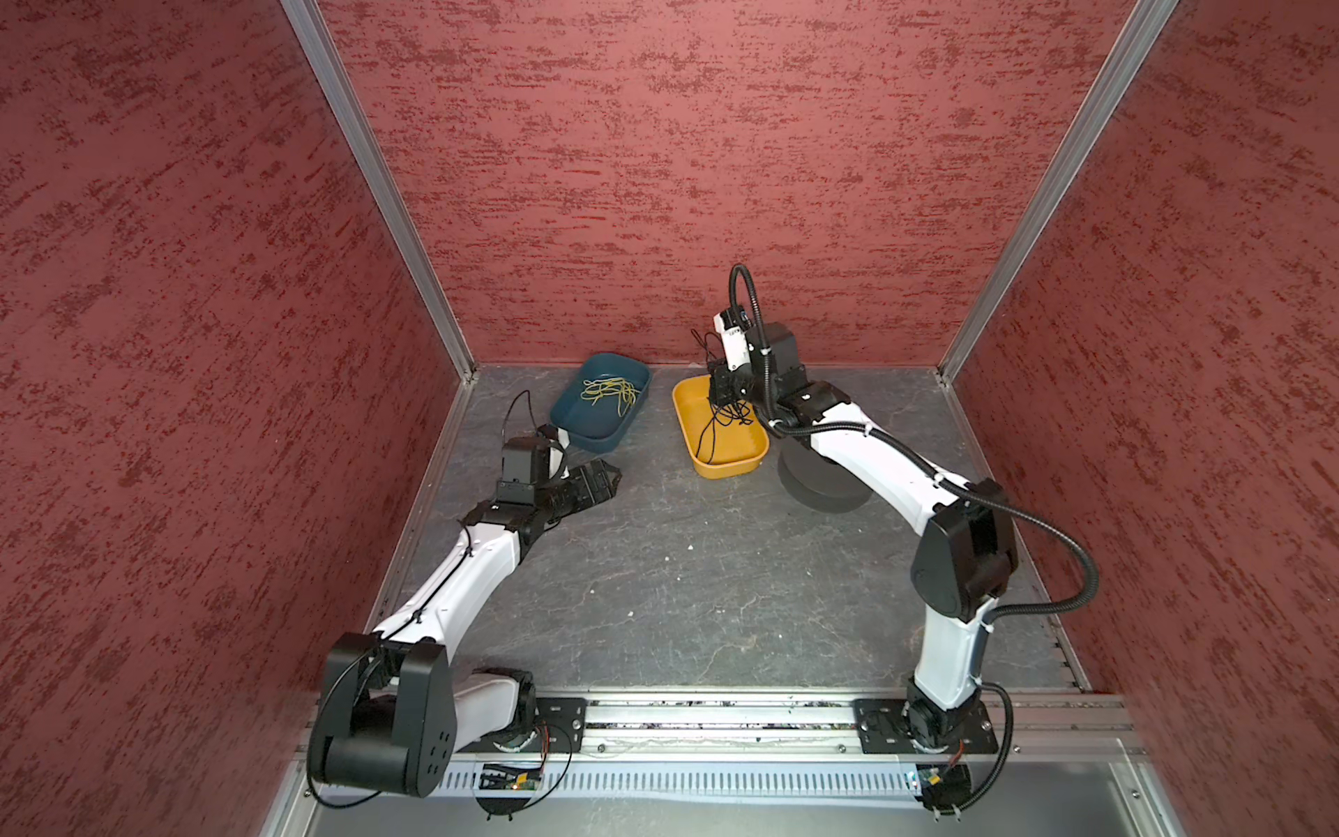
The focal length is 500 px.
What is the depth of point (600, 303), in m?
1.126
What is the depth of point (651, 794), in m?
0.711
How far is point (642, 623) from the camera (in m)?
0.863
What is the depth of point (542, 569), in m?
0.921
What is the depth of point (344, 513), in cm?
83.2
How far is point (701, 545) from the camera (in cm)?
95.2
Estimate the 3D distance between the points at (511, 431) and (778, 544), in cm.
62.2
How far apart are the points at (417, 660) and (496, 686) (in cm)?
23.7
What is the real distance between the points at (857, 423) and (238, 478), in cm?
77.3
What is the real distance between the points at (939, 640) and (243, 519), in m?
0.877
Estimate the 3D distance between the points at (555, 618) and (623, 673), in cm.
15.0
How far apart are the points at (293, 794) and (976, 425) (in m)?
1.412
